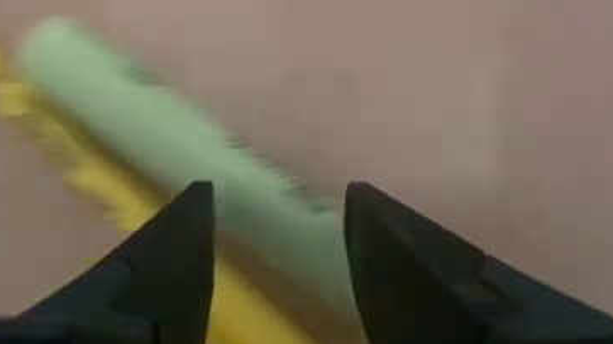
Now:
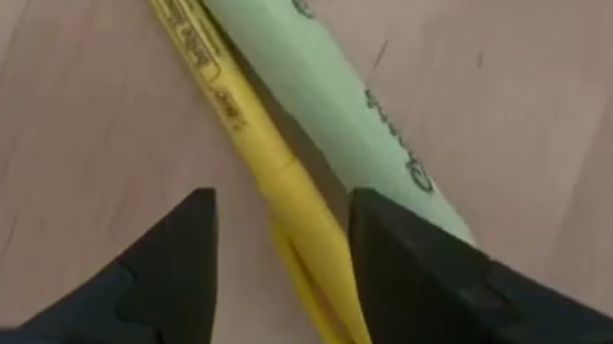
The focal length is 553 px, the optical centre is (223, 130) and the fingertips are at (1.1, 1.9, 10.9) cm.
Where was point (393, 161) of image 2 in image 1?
[273, 192]
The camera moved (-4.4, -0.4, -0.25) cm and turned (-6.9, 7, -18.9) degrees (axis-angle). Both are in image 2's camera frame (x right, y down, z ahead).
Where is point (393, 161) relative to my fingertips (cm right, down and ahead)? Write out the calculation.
In image 1: (273, 192)
Lens distortion: small
With the camera's turn undone = (273, 192) rotated by (6.9, -7, 18.9) degrees = (195, 128)
Parallax in x = 195 − 393 = -198 px
Pixels from centre = 195 − 223 = -28 px
Depth = (focal length × move right − pixels from centre × move ahead) ÷ parallax = (553 × (-4.4) − (-28) × (-0.25)) ÷ (-198) = (-2433.2 − 7) ÷ (-198) = -2440.2 ÷ (-198) = 12.3 cm
Right of the camera = (x − centre x) × depth ÷ focal length = (393 − 223) × 12.3 ÷ 553 = 3.8 cm
Down from the camera = (y − centre y) × depth ÷ focal length = (161 − 130) × 12.3 ÷ 553 = 0.7 cm
From the fingertips = (right, down, depth) − fingertips = (3.8, 0.7, 12.3) − (1.1, 1.9, 10.9) = (2.7, -1.2, 1.4) cm
Between the fingers? no
